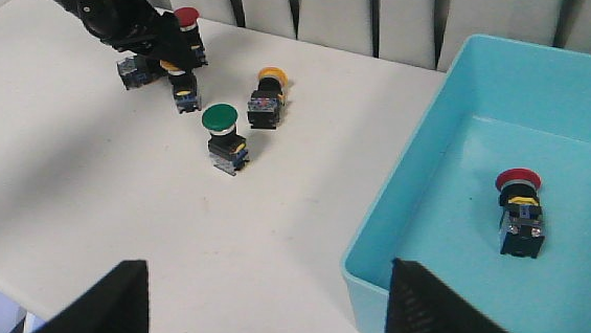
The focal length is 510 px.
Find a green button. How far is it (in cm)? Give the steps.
Pixel: (221, 116)
Edges: (202, 117), (236, 117)
Size in the image = 236 - 202 = 34 px
Actual size ~ 3.7 cm
Depth = focal length * actual size / size in the image = 510 * 3.7 / 34 = 55.5 cm
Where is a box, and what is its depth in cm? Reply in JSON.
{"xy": [516, 104], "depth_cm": 54.9}
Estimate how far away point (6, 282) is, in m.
0.528
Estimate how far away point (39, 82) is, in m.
0.752
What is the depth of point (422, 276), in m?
0.104
